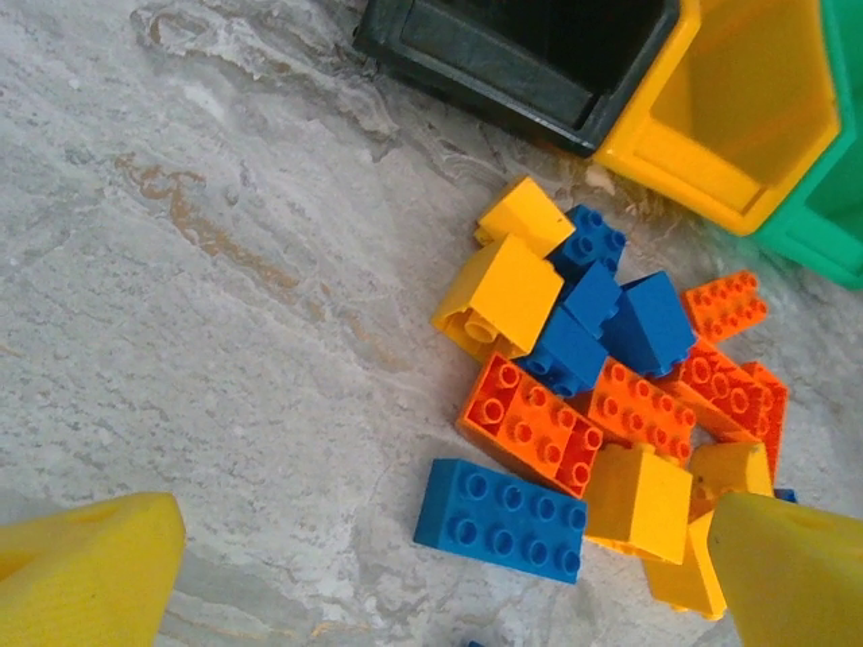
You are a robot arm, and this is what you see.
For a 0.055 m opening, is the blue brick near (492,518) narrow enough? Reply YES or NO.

YES

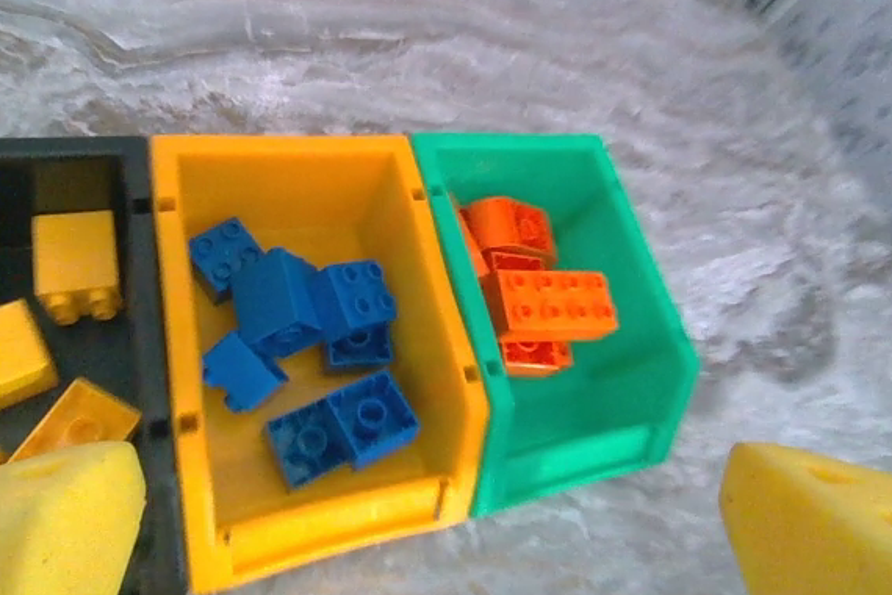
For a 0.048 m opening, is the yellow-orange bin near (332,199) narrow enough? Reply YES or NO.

NO

